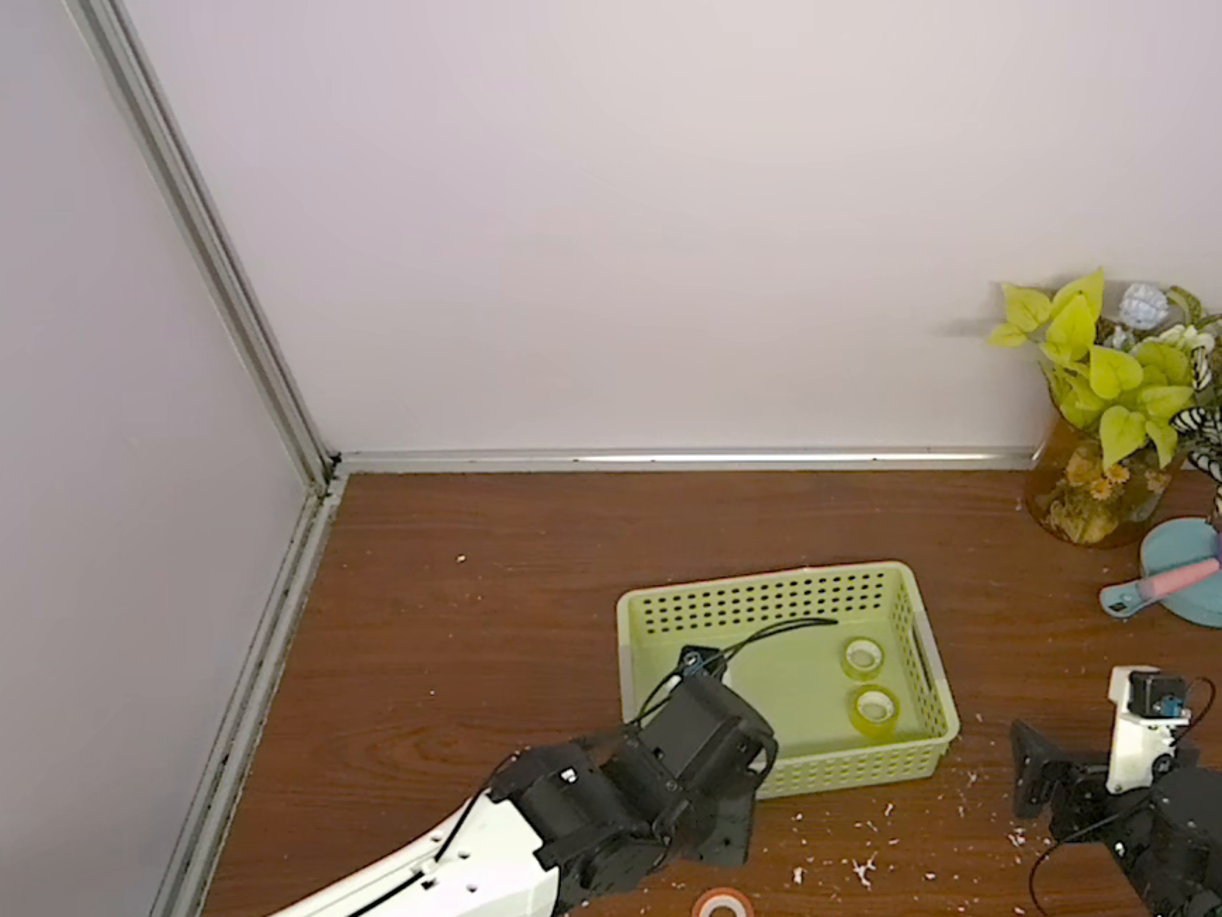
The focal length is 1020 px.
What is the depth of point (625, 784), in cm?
60.4
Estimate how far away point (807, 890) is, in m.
0.901
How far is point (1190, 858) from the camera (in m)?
0.638
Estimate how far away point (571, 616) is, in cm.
110.6
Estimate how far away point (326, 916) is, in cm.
47.1
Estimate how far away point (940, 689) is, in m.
0.934
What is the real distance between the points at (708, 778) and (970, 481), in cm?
70.3
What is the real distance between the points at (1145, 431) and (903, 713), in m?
0.349
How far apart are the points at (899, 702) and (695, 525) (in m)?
0.323
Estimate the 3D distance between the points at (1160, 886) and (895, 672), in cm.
38.8
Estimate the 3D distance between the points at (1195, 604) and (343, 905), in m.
0.915
